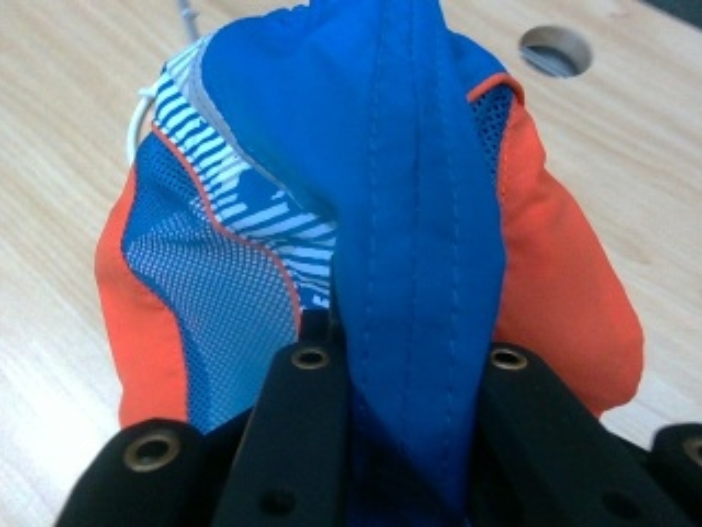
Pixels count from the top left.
Q1. From where this photo was taken, how far away is the cap seen at 395,220?
A1. Roughly 7.9 centimetres

Q2. Give the 3D distance separating point 257,464 and the cap seen at 395,220.
A2. Roughly 4.3 centimetres

Q3. Point 676,242 or point 167,38, farther from camera?
A3. Point 167,38

Q4. Camera-to-point 126,49 range?
A4. Roughly 32.4 centimetres

Q5. Relative to the camera, is point 560,150 nearer than point 652,391? Return a boolean.
A5. False

Q6. Point 126,49 to point 560,150, how far?
A6. Roughly 29.9 centimetres

Q7. I'm trying to figure out if point 257,464 or point 27,389 is closer to the camera. Which?
A7. Point 257,464

